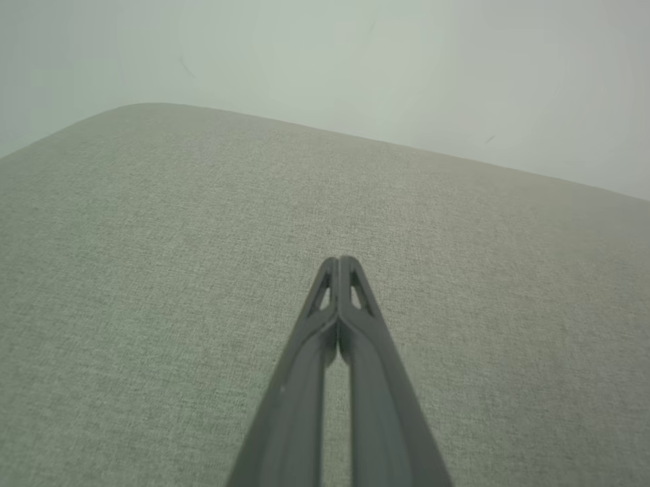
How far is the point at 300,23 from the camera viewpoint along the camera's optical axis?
1.839ft

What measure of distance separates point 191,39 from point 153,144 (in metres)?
0.356

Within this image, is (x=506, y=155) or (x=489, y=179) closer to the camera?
(x=489, y=179)

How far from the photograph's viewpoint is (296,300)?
205mm

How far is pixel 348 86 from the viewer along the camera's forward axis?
0.606 meters

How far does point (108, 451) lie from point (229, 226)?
152 millimetres

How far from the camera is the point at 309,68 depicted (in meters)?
0.596

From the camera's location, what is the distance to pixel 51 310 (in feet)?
0.597

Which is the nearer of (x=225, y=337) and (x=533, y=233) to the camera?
(x=225, y=337)

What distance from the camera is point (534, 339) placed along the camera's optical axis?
0.678 ft

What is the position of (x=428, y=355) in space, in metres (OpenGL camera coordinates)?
(0.061, -0.066, -0.189)

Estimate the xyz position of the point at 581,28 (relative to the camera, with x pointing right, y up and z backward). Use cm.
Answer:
(42.0, 35.4, -51.9)

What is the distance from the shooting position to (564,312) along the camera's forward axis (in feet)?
0.747

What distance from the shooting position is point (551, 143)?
2.043 feet

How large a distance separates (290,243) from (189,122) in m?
0.272

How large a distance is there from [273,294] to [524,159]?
64.4cm

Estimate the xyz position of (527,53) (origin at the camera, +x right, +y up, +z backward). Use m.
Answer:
(0.344, 0.323, -0.550)

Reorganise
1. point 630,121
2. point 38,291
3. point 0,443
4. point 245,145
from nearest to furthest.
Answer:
1. point 0,443
2. point 38,291
3. point 245,145
4. point 630,121

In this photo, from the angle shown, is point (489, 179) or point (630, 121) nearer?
point (489, 179)

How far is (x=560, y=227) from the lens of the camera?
320 mm

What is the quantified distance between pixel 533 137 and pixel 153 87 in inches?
28.81

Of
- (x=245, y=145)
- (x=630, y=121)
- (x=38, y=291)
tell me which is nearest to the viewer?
(x=38, y=291)

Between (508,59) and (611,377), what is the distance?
1.828ft
